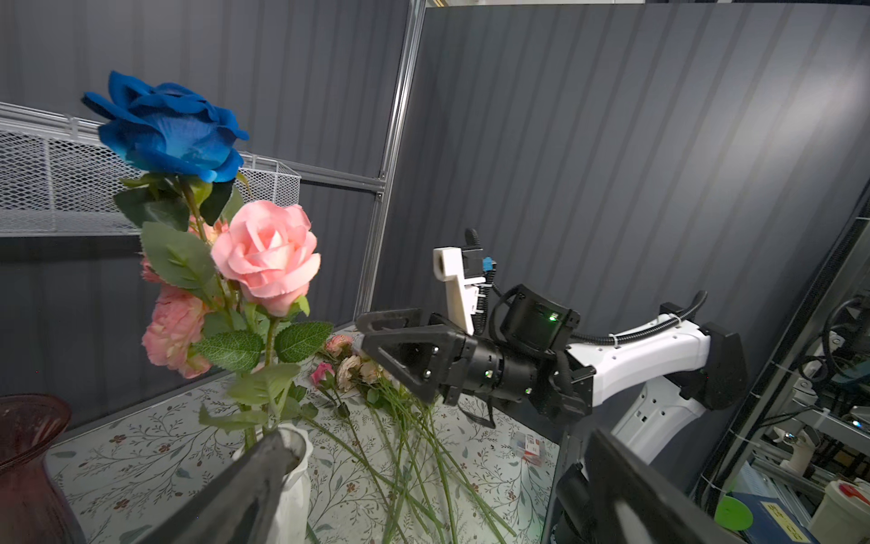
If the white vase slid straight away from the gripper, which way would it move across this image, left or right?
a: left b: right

a

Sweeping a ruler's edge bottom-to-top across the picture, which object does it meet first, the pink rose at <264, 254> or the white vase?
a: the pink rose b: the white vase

b

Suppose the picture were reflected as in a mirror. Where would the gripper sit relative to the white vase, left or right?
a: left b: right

a

